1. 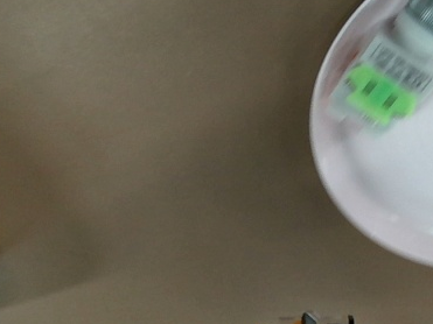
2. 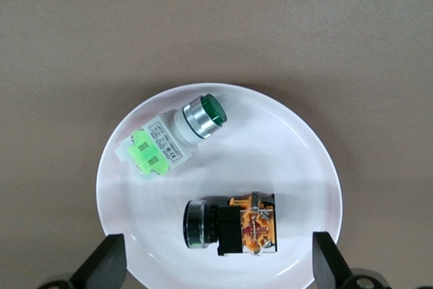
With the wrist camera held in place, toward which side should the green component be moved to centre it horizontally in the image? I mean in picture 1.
left

